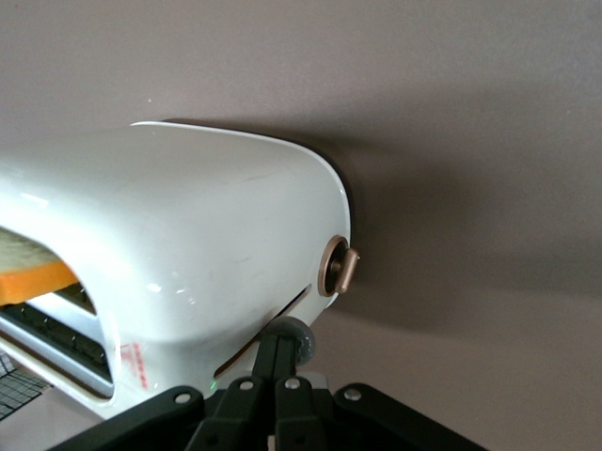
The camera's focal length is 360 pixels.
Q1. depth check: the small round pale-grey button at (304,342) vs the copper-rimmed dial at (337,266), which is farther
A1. The copper-rimmed dial

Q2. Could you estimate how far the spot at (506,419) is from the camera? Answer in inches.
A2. 10.0 in

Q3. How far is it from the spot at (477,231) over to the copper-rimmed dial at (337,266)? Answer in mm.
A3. 89 mm

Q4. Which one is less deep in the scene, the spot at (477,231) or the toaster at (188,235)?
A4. The toaster at (188,235)

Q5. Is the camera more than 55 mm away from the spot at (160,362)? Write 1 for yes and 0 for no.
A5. 1

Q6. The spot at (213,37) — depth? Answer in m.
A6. 0.265 m

